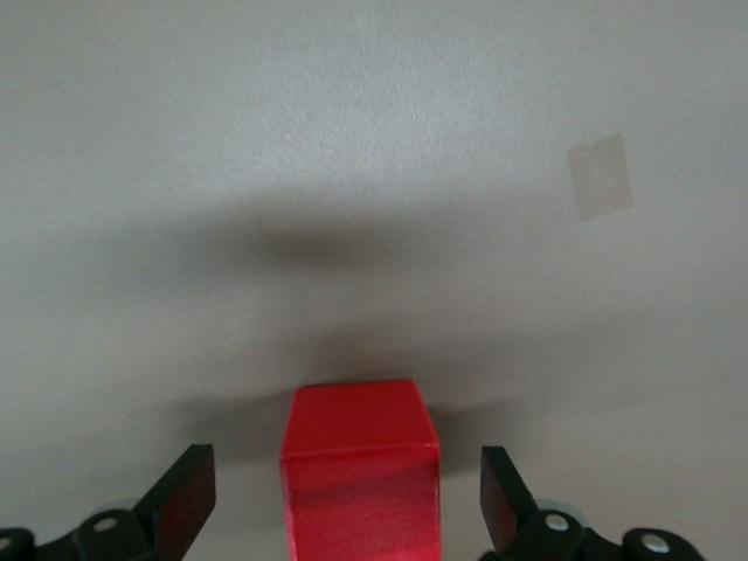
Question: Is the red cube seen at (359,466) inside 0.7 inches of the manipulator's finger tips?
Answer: nope

